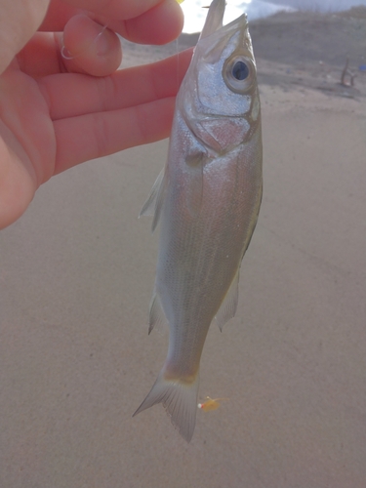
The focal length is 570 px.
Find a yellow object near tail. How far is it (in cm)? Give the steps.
Location: (210, 404)
Edge pixels: (198, 407), (227, 398)
Size in pixels = √((227 − 198)² + (407 − 398)²) = 30 px
Actual size ≈ 1.3 cm
Distance from the camera = focal length × actual size / size in pixels = 570 × 1.3 / 30 = 24.7 cm
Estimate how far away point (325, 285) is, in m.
0.294
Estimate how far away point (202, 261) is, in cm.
18.0
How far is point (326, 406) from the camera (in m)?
0.245
